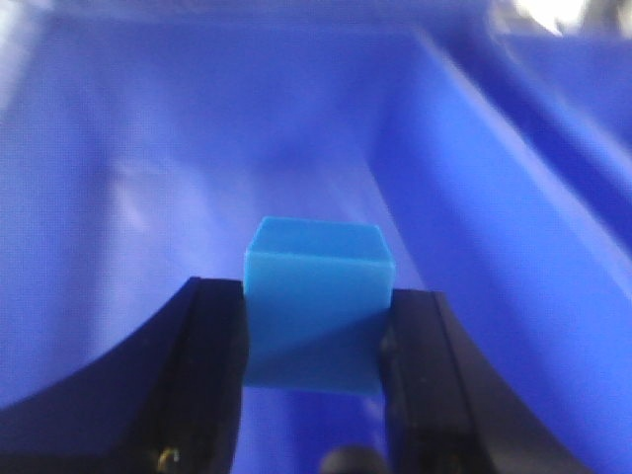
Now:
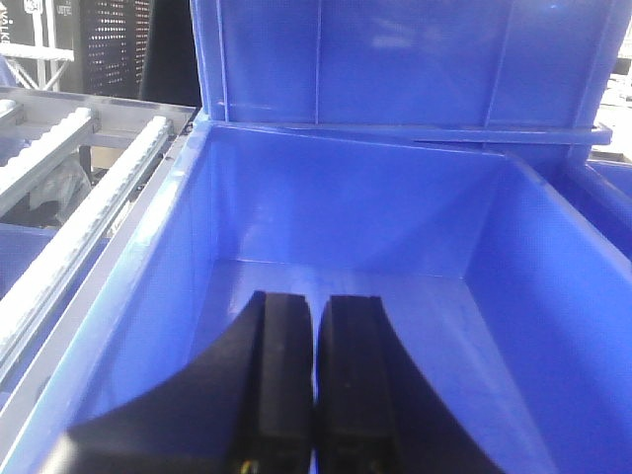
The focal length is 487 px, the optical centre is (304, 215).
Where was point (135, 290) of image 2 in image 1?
out of view
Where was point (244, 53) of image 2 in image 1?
out of view
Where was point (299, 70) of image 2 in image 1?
out of view
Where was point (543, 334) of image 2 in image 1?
[441, 220]
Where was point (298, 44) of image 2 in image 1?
out of view
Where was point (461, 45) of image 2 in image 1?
out of view
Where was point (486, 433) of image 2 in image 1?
hidden
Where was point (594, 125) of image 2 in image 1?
out of view
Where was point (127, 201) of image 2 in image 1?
out of view
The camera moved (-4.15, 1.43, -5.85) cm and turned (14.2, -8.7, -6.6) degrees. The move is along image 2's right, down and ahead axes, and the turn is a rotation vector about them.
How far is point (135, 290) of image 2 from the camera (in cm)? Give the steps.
In image 1: out of view, so can't triangulate
Depth by eye ≈ 28.8 cm
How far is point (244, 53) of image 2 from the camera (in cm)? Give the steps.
In image 1: out of view, so can't triangulate
Depth by eye ≈ 51.1 cm
